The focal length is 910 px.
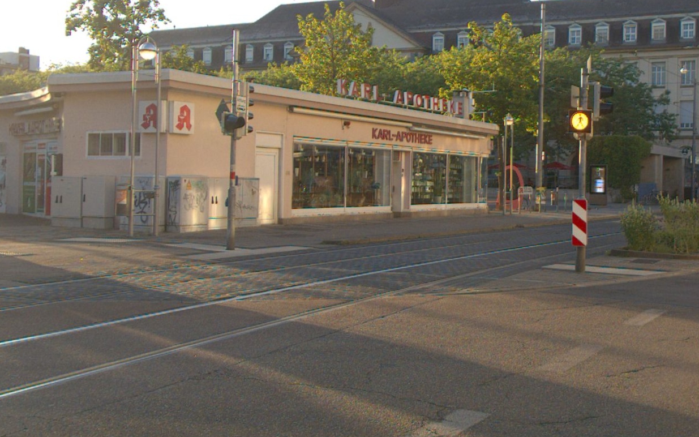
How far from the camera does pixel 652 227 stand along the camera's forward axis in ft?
61.5

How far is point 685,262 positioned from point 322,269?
669cm

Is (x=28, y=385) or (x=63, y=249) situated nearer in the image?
(x=28, y=385)

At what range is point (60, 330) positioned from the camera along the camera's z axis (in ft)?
27.9

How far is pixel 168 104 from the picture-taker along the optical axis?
24.3 m

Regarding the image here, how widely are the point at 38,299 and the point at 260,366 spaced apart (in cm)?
474

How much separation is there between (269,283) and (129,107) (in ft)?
45.3

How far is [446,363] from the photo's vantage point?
285 inches

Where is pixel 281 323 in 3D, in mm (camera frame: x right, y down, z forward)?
(-657, 966, 8979)

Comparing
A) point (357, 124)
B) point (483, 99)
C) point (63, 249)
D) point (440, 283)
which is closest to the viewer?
point (440, 283)

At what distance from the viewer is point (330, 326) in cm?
890

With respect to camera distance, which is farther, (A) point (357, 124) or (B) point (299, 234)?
(A) point (357, 124)

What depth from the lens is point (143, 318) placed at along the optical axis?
9.25 meters

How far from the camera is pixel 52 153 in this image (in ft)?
101

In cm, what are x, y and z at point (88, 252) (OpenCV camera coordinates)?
(-469, 57, 1696)

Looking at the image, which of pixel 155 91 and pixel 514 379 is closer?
pixel 514 379

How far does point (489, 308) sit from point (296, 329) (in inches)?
100

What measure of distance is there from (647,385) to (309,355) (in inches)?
104

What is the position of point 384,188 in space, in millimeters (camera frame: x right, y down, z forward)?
(1345, -1104, 34867)

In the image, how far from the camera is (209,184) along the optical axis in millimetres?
24928

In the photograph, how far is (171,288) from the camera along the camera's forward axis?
38.3ft

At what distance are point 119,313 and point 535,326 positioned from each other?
426cm

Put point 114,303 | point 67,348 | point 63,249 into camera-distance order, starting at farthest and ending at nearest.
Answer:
point 63,249 > point 114,303 > point 67,348
